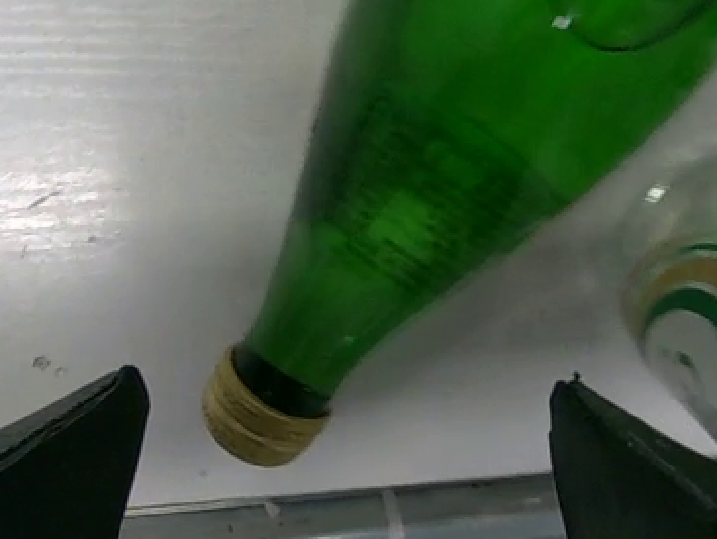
[request] Judging from the image, how far is pixel 177,316 from pixel 498,189 in cm?
[reply] 9.2 centimetres
[request] Is a green bottle visible?
[reply] yes
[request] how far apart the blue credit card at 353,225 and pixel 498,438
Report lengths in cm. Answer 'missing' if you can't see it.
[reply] missing
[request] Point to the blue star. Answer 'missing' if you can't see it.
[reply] missing
